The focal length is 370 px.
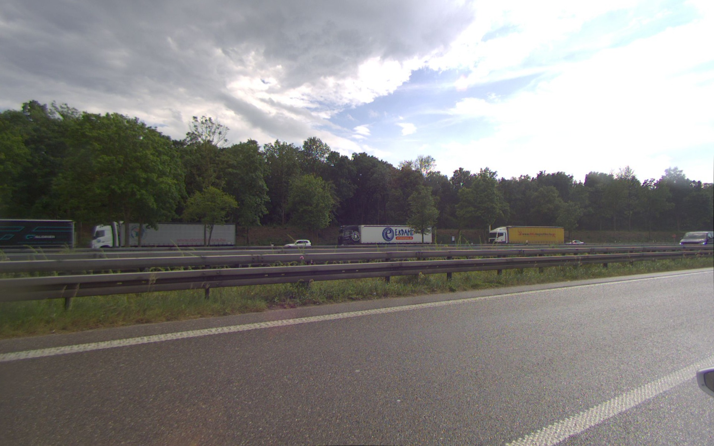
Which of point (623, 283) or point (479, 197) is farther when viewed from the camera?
point (479, 197)

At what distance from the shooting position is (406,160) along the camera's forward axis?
79643mm

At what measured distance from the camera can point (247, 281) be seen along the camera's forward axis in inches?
263

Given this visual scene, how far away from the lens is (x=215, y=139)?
3650 cm

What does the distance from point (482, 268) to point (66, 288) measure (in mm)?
10643

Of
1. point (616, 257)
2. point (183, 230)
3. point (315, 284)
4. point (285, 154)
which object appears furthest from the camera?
point (285, 154)

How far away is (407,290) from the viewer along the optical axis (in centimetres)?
817

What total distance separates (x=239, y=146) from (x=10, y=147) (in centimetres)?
4000

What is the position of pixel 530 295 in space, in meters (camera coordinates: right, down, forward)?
(3.82, 1.51, 8.20)

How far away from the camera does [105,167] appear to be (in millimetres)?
32195

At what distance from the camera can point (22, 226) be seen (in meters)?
41.1

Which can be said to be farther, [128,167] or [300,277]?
[128,167]

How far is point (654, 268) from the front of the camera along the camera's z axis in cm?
1431

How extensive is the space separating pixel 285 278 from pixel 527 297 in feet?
16.6

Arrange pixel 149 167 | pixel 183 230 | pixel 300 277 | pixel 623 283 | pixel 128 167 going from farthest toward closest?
1. pixel 183 230
2. pixel 128 167
3. pixel 149 167
4. pixel 623 283
5. pixel 300 277

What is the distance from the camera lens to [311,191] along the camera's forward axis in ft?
132

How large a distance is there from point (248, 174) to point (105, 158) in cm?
3067

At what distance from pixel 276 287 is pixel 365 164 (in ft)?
235

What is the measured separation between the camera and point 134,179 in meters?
31.0

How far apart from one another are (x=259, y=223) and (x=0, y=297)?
71.9 m

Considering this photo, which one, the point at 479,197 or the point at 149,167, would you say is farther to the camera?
the point at 479,197

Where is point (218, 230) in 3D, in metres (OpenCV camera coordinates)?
(-19.51, 0.63, 50.63)

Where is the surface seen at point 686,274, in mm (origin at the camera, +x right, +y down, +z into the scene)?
(10995, 1581, 12331)
